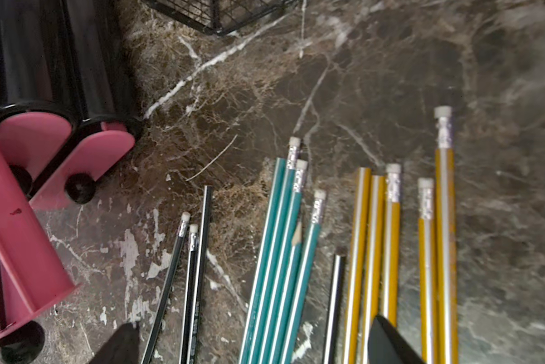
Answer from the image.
Query: Along the approach direction, how far must the gripper still advance to reach the single black pencil at (330, 319) (cm)? Write numbers in words.
Result: Six centimetres.
Query: need to line the fingers up with the single black pencil at (330, 319), which way, left or right?
Result: Right.
